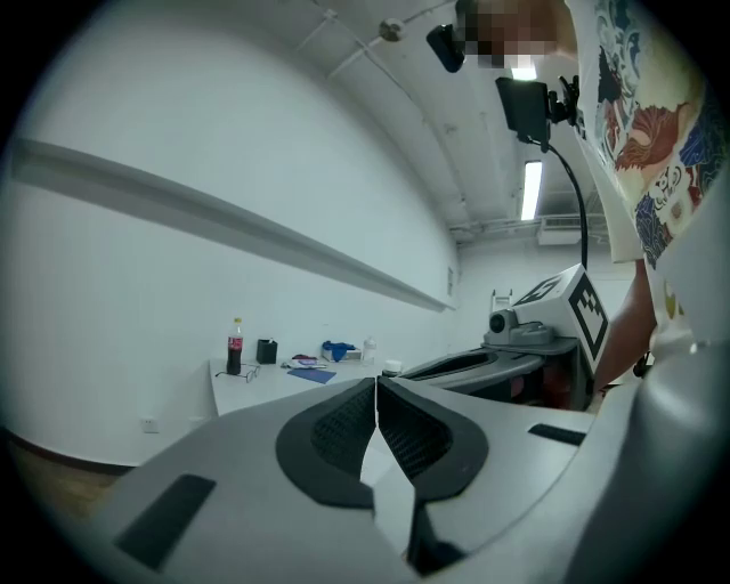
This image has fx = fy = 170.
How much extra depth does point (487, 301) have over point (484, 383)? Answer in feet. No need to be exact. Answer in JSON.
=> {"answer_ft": 10}
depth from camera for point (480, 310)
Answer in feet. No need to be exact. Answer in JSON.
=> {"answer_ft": 11}
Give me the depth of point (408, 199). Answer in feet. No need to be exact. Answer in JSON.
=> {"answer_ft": 6}
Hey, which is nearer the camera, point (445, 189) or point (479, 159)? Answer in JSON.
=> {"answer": "point (479, 159)"}
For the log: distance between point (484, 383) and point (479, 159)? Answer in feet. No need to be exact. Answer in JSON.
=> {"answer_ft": 9}
